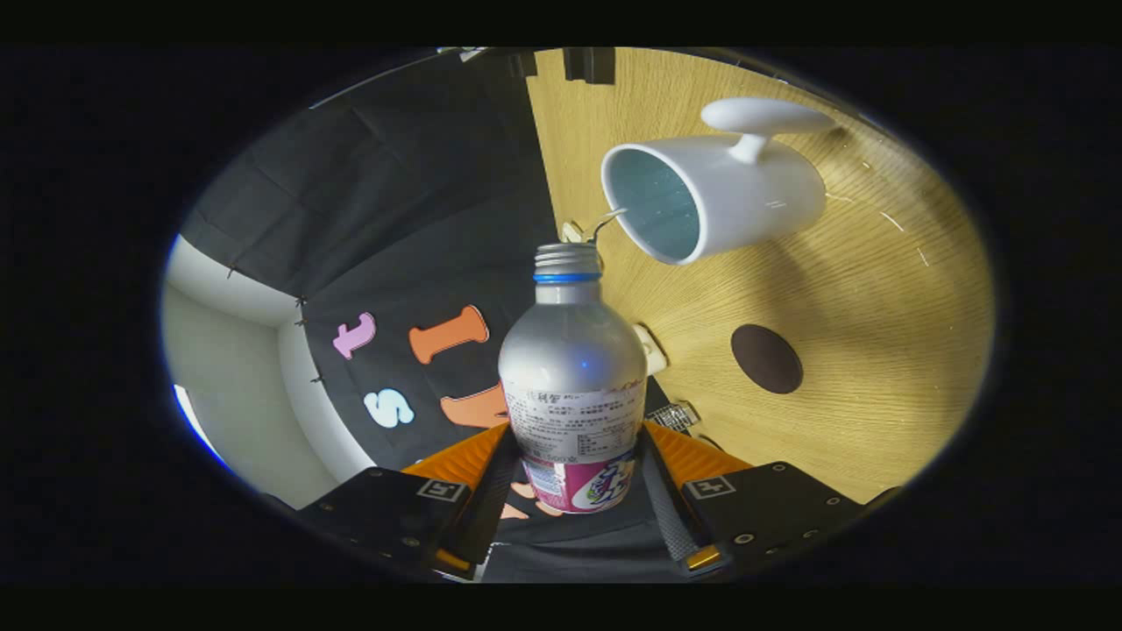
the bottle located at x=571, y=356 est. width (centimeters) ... 6
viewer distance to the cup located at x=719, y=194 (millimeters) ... 66
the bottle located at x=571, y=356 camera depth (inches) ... 4
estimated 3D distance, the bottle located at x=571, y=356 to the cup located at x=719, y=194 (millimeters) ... 77
